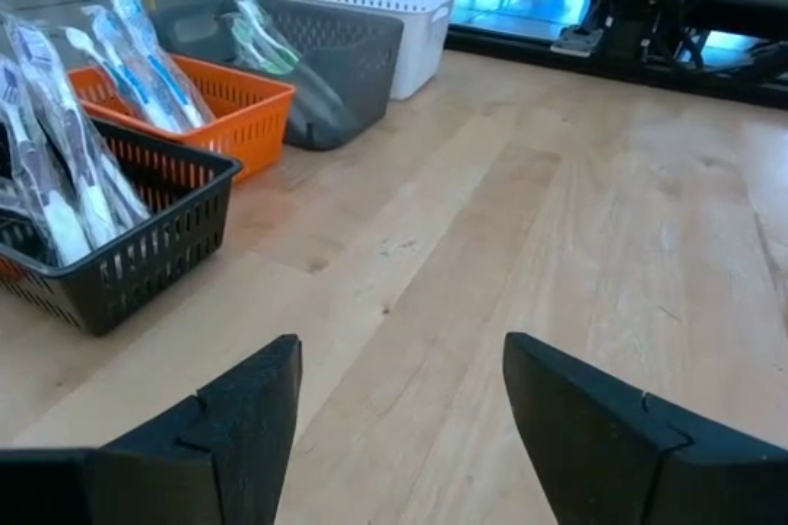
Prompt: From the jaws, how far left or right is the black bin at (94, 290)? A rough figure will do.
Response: Roughly 12cm left.

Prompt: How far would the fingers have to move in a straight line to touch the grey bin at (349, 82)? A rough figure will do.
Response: The grey bin at (349, 82) is 32cm away.

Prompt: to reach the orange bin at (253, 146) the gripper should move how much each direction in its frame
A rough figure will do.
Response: Travel 8cm left, 2cm up and 25cm forward.

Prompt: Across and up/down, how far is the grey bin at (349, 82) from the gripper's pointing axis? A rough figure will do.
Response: Move 2cm left and 7cm up.

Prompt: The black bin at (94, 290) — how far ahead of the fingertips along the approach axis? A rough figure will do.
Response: 9cm in the pointing direction.

